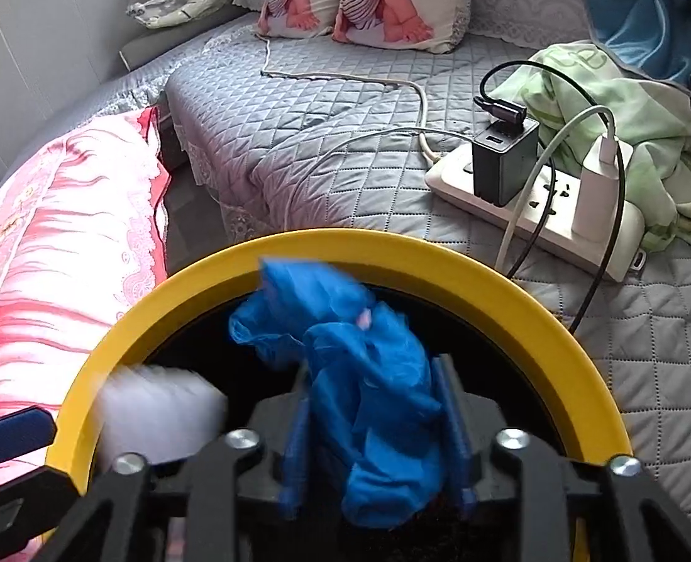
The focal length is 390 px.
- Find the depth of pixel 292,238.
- 20.2cm
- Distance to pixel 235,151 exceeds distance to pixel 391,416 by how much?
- 44.5cm
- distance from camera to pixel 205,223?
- 105.2cm
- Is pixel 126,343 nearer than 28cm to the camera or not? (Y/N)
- Y
